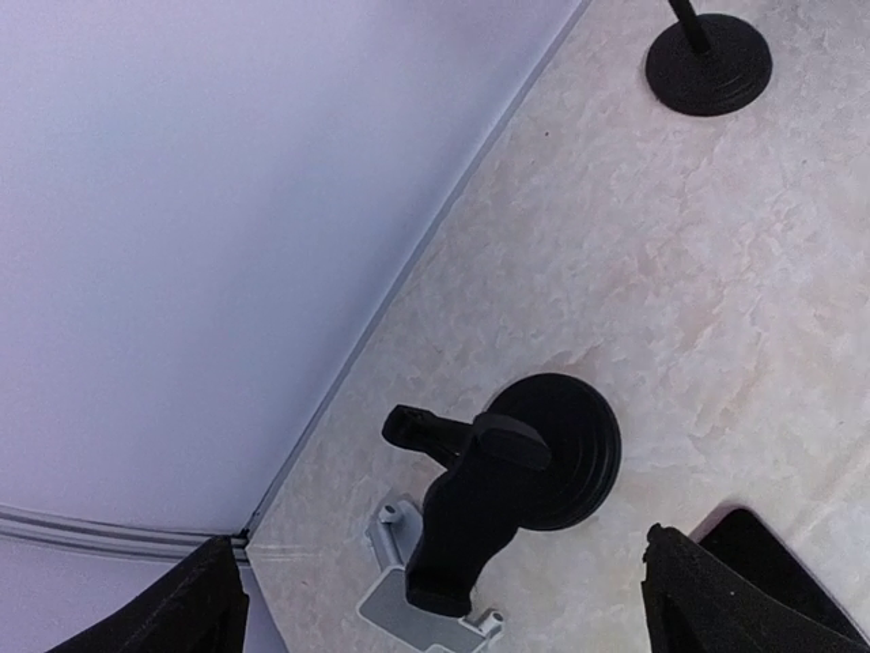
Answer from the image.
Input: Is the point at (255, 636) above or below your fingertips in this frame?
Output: below
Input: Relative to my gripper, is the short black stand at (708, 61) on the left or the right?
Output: right
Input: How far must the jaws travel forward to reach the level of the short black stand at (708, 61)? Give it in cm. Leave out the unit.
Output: 29.8
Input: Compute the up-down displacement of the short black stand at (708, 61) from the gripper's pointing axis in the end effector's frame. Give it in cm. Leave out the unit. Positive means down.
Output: -14.5
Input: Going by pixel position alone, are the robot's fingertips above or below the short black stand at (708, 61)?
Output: below
